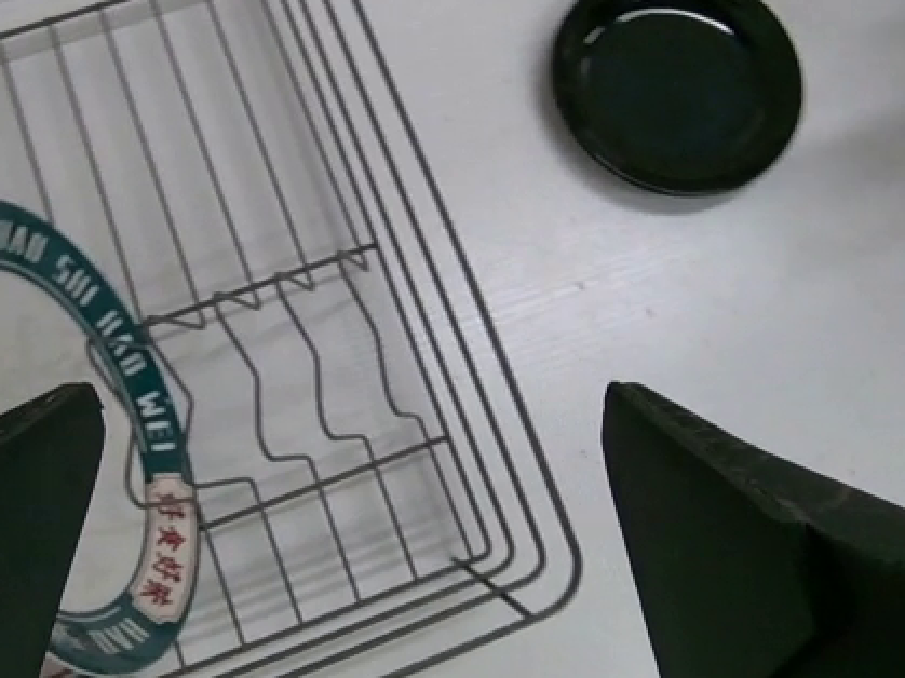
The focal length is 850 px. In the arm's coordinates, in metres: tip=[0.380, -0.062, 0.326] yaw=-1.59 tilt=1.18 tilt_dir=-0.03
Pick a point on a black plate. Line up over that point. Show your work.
Black plate: at (677, 70)
Spot straight below the gripper: (356, 506)
Error right in the picture ≈ 0.191 m
Error up in the picture ≈ 0.253 m
Picture right, in the arm's axes = (cos(yaw), sin(yaw)) = (cos(-1.59), sin(-1.59)) = (-0.019, -1.000)
Picture up, in the arm's axes = (-sin(yaw), cos(yaw)) = (1.000, -0.019)
Move = error right * picture right + error up * picture up = 0.191 * (-0.019, -1.000) + 0.253 * (1.000, -0.019) = (0.249, -0.196) m
New position = tip + move = (0.380, -0.062) + (0.249, -0.196) = (0.629, -0.258) m
Distance to move = sqrt(0.249^2 + (-0.196)^2) = 0.317 m
Lined up already (within 0.02 m)? 0.317 >= 0.02, so no
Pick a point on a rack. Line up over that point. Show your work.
Rack: at (152, 70)
Spot straight below the gripper: (356, 506)
Error right in the picture ≈ -0.121 m
Error up in the picture ≈ 0.250 m
Picture right, in the arm's axes = (cos(yaw), sin(yaw)) = (cos(-1.59), sin(-1.59)) = (-0.019, -1.000)
Picture up, in the arm's axes = (-sin(yaw), cos(yaw)) = (1.000, -0.019)
Move = error right * picture right + error up * picture up = -0.121 * (-0.019, -1.000) + 0.250 * (1.000, -0.019) = (0.252, 0.116) m
New position = tip + move = (0.380, -0.062) + (0.252, 0.116) = (0.632, 0.054) m
Distance to move = sqrt(0.252^2 + 0.116^2) = 0.277 m
Lined up already (within 0.02 m)? 0.277 >= 0.02, so no
